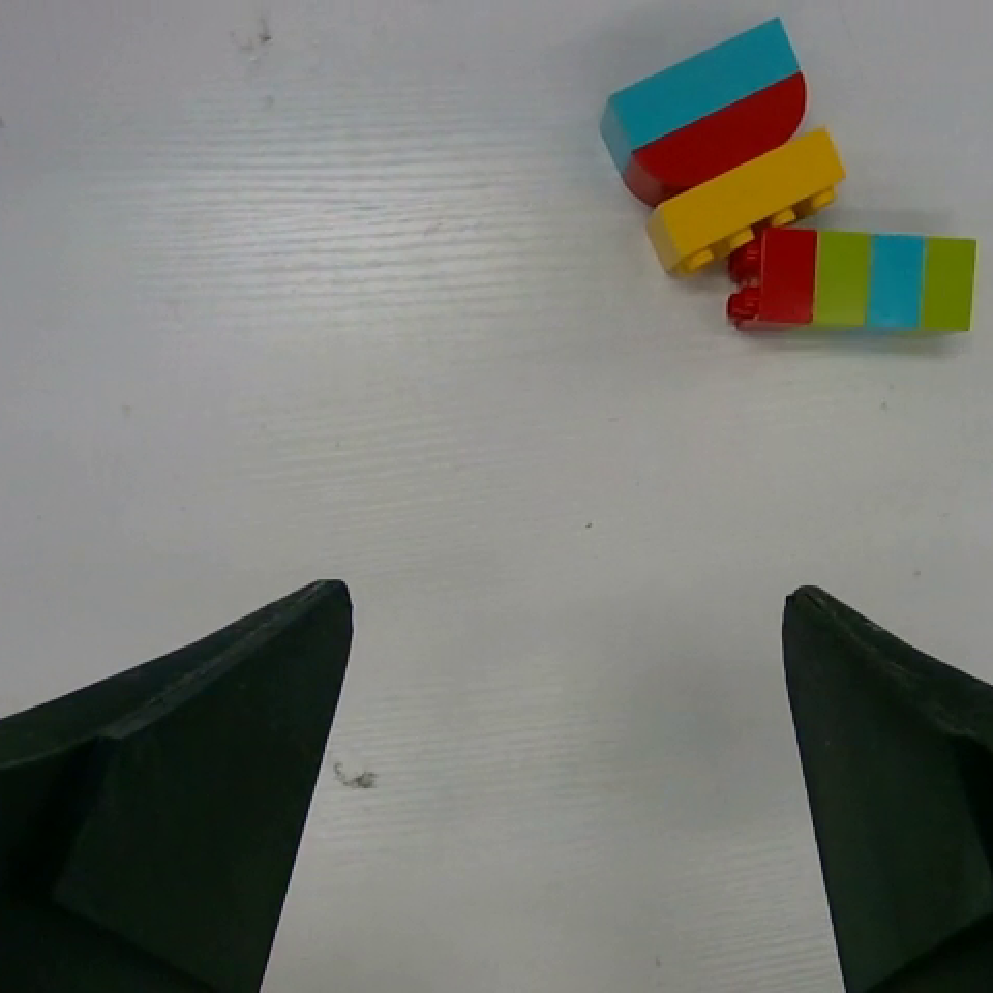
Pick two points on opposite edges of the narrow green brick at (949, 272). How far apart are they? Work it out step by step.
Real size ≈ 3.1 cm
Edges: (945, 329), (952, 238)
Size in pixels = √((952 − 945)² + (329 − 238)²) = 91 px
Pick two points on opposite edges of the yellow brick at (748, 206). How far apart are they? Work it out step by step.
Real size ≈ 2.0 cm
Edges: (731, 171), (758, 227)
Size in pixels = √((758 − 731)² + (227 − 171)²) = 62 px
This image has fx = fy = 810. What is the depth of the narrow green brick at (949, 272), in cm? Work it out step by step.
Distance from the camera = focal length × real size / size in pixels = 810 × 3.1 / 91 = 27.6 cm
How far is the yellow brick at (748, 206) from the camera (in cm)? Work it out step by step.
Distance from the camera = focal length × real size / size in pixels = 810 × 2.0 / 62 = 26.1 cm
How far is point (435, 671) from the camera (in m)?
0.308
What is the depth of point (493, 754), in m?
0.314
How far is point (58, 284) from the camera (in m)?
0.281
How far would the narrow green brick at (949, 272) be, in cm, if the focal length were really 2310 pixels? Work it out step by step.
Distance from the camera = focal length × real size / size in pixels = 2310 × 3.1 / 91 = 78.7 cm
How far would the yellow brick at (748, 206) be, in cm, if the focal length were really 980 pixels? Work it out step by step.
Distance from the camera = focal length × real size / size in pixels = 980 × 2.0 / 62 = 31.6 cm
